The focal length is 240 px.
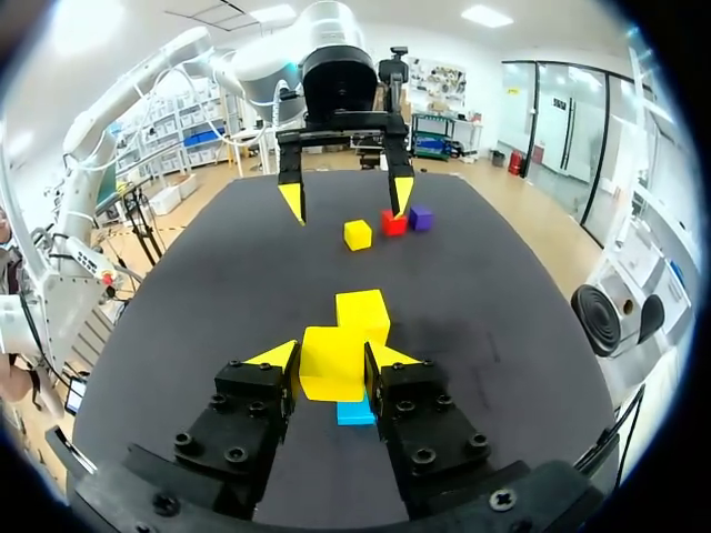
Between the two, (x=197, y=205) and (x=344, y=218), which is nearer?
(x=344, y=218)

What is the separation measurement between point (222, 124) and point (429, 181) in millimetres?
4431

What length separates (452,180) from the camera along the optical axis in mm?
571

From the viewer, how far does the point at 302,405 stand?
169mm

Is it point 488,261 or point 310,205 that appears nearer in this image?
point 488,261

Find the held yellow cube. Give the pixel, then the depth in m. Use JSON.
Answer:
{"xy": [334, 362], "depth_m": 0.103}

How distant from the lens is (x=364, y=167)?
2921 millimetres

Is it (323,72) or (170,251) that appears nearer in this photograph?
(323,72)

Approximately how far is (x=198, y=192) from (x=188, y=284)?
3167 millimetres

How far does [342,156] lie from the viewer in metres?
3.60

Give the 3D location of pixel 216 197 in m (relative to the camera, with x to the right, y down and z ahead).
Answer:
(-0.318, -0.157, 0.527)

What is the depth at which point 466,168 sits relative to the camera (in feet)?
10.60

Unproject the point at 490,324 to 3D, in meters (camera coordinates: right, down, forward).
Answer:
(0.172, 0.076, 0.222)

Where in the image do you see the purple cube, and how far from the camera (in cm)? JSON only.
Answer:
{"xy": [421, 218], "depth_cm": 36.5}

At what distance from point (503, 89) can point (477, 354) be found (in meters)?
5.43

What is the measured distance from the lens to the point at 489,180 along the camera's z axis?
285.0 centimetres

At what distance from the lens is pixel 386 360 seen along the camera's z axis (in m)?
0.09

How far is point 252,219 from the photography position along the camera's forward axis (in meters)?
0.42

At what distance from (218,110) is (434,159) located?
3.95m
